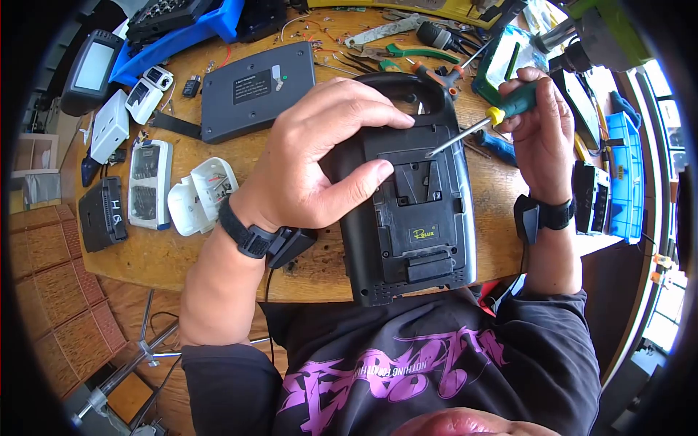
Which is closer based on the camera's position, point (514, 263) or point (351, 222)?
point (351, 222)

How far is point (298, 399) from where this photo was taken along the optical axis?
19.7cm

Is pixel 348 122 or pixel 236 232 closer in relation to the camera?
pixel 348 122

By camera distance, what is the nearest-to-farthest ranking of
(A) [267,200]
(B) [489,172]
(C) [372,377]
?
(A) [267,200] → (C) [372,377] → (B) [489,172]

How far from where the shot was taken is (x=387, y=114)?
0.153 meters

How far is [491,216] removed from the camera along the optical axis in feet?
0.918

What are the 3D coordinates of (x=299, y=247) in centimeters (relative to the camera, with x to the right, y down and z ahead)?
(-5.8, 3.0, 24.9)

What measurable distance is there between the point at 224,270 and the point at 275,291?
107 millimetres

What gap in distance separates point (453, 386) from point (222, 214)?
31.4cm

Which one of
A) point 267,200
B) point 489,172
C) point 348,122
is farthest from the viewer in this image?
point 489,172

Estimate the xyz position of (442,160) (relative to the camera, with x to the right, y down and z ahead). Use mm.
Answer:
(80, -54, 181)

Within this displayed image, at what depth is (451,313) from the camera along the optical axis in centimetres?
29.8

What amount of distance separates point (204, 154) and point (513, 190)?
18.33 inches

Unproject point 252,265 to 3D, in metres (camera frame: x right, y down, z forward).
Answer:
(-0.106, 0.048, 0.221)

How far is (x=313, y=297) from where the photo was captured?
0.968 ft

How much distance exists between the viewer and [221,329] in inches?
8.62

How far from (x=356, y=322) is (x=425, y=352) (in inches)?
4.66

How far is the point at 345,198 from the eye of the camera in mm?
166

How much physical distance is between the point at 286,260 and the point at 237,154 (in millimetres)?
159

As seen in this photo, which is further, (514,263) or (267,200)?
(514,263)

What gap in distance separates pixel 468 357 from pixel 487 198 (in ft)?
0.711

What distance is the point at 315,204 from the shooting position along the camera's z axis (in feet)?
0.549

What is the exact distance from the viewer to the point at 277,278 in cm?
29.2
